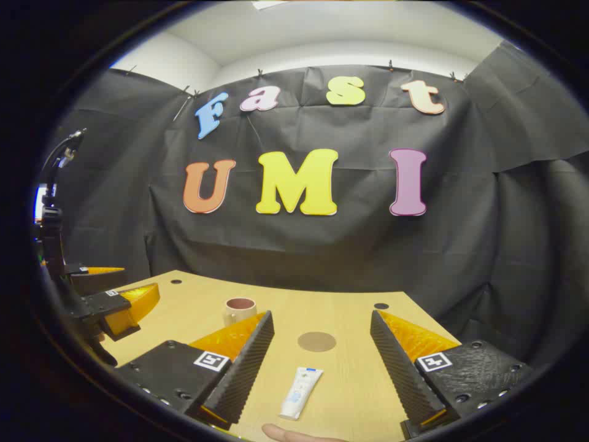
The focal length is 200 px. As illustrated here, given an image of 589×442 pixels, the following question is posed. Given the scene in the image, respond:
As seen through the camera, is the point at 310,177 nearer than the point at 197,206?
Yes

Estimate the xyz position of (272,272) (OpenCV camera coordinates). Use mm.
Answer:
(-101, 256, 844)

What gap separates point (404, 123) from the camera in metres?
0.704

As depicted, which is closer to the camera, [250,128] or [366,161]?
[366,161]

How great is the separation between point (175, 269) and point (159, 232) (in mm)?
271

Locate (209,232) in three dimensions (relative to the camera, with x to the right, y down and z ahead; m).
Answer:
(-0.428, 0.064, 0.927)

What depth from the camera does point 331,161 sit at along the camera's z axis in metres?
0.791

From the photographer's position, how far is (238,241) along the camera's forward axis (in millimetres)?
885

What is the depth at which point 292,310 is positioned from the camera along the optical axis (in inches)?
22.99

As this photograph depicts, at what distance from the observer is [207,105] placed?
3.444 feet

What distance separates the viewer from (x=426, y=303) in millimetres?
623

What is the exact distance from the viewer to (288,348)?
1.200 ft

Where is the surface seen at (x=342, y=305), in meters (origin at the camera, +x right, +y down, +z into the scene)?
(0.156, 0.330, 0.611)

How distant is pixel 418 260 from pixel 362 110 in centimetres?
81.9

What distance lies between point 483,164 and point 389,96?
601mm

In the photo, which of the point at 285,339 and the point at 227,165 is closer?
the point at 285,339

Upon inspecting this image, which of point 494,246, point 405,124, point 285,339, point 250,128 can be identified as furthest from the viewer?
point 250,128

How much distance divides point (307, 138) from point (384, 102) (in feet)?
1.517

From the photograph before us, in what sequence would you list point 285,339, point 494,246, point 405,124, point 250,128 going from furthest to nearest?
point 250,128
point 405,124
point 494,246
point 285,339

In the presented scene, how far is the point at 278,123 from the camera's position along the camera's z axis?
88.8 centimetres

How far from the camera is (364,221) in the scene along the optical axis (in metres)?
0.722

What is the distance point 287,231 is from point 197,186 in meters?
0.589

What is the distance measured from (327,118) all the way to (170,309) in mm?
1089
